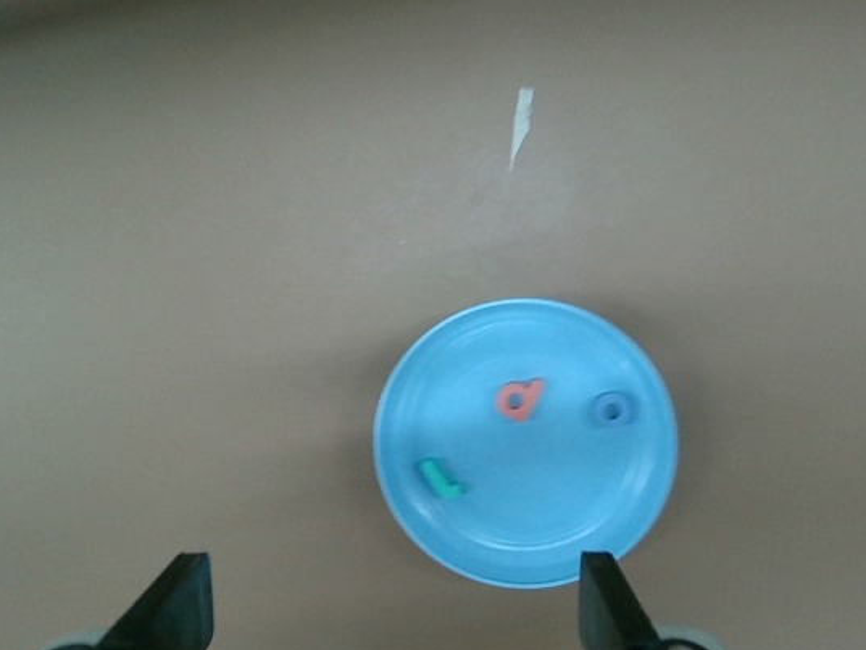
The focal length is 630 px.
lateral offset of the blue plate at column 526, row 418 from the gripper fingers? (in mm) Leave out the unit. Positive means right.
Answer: +71
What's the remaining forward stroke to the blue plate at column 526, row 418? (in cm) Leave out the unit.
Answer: 26.6
